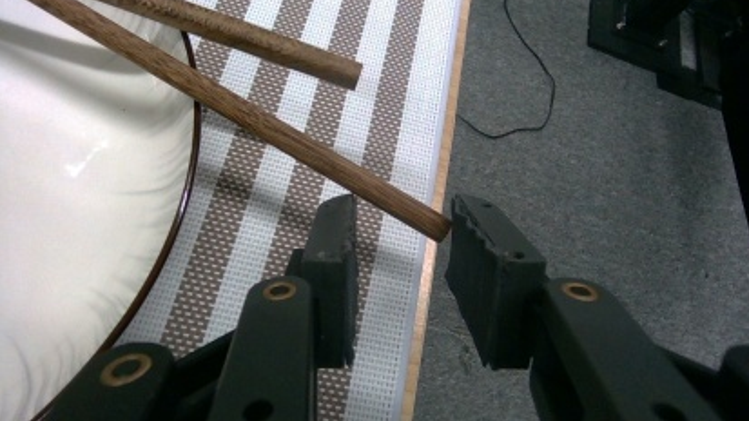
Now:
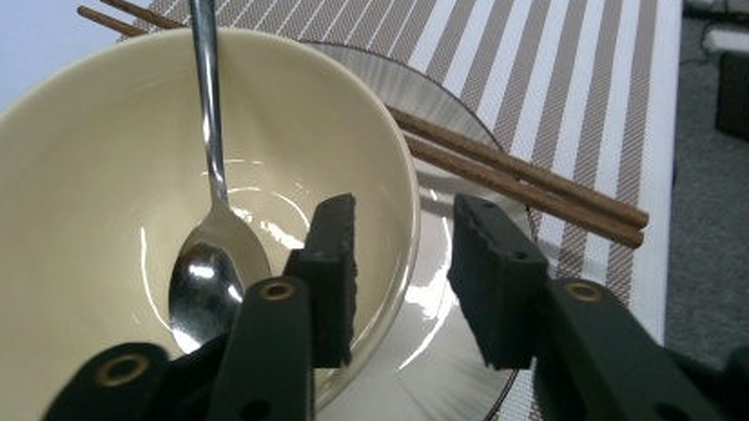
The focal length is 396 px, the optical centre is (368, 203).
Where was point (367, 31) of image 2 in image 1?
out of view
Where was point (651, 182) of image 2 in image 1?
[430, 50]
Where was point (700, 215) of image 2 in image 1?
[575, 128]
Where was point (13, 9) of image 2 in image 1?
out of view
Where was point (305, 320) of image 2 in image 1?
on the gripper
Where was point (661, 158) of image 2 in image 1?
[444, 22]
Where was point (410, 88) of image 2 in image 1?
out of view
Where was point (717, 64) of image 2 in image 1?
out of view
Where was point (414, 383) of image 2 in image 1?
[33, 342]
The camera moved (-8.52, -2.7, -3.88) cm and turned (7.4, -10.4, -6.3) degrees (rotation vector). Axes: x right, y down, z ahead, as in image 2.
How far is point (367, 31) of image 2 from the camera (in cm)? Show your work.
In image 1: out of view, so can't triangulate
Estimated depth ≈ 23.0 cm
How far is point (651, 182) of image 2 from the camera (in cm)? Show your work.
In image 1: (430, 50)
Lens distortion: small
Without the rotation = (430, 50) rotated by (-7.4, 10.4, 6.3) degrees = (517, 112)
Parallax in x = 517 - 651 = -134 px
Pixels from centre = 517 - 368 = 149 px
Depth = (focal length · move right - pixels from centre · move ahead) / parallax = (396 · (-8.52) - 149 · (-3.88)) / (-134) = (-3373.92 - (-578.12)) / (-134) = -2795.8 / (-134) = 20.9 cm
